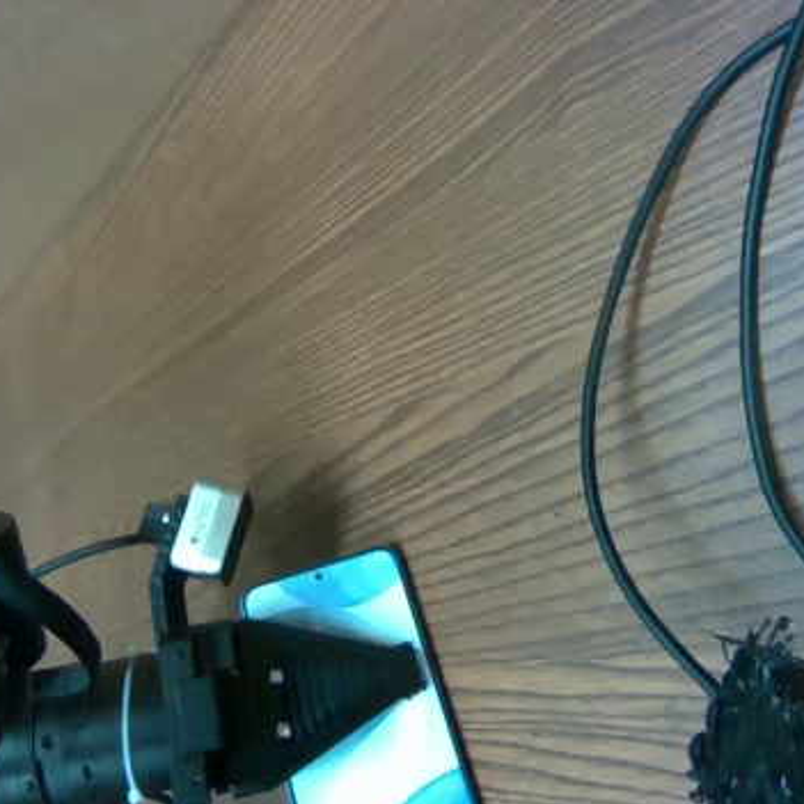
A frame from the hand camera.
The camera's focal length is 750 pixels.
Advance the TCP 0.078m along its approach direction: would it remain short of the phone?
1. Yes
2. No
1
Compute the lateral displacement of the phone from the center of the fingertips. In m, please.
0.012m right
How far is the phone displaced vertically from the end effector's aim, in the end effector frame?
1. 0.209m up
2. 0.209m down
2
